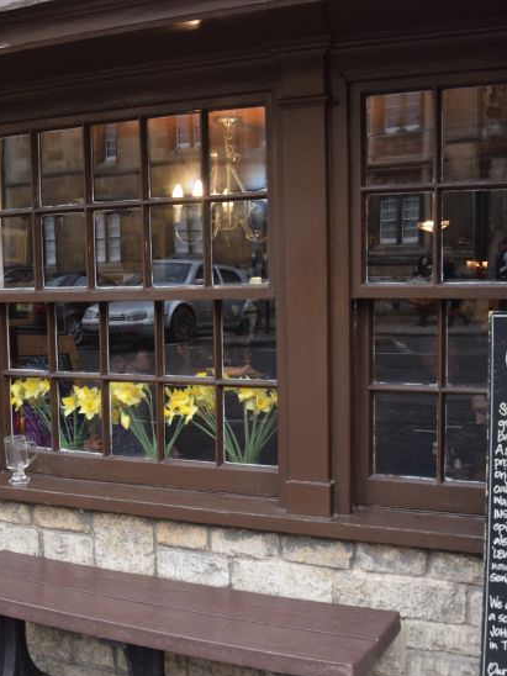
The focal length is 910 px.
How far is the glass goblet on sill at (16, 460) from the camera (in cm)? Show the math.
Edge pixels: (17, 434), (17, 486)
True size ~ 25.2 cm
Size in the image = 486 - 434 = 52 px
Distance = focal length * true size / size in the image = 910 * 25.2 / 52 = 441.0 cm
